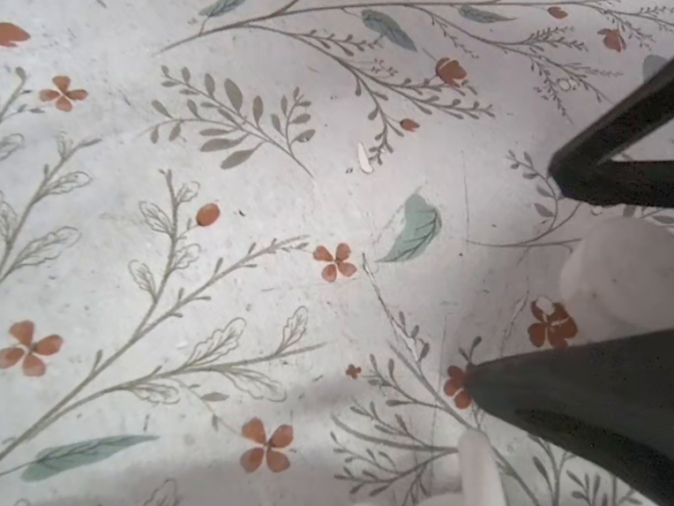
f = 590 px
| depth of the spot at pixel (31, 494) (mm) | 129 |
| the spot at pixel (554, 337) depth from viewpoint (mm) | 180 |
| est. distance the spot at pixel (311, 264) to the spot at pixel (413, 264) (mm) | 32 |
